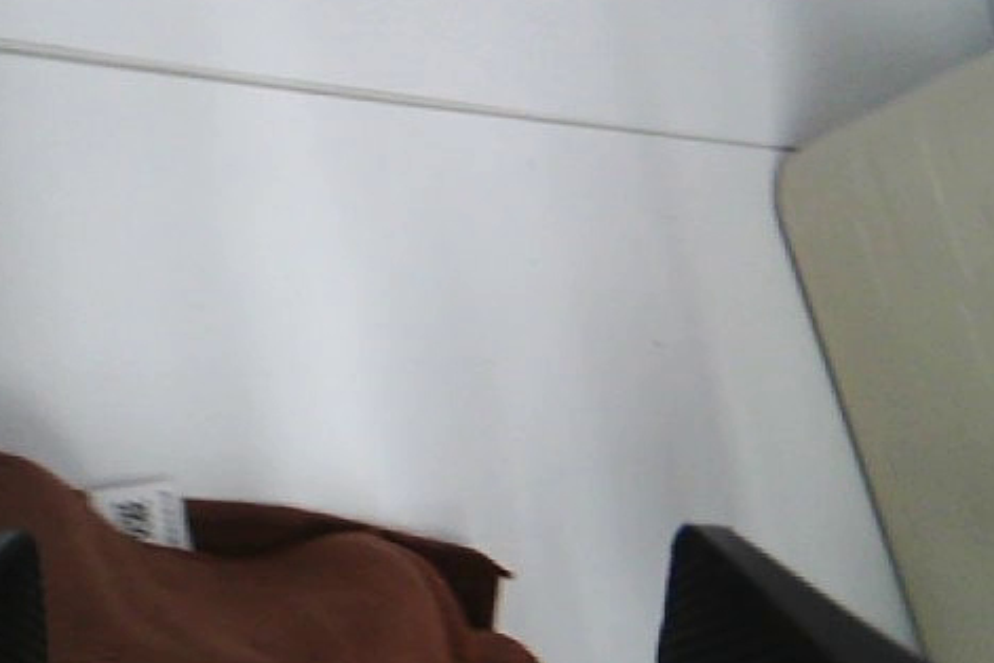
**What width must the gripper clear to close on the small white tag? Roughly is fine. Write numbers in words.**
Two centimetres

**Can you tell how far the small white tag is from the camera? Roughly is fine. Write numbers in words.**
Twenty-seven centimetres

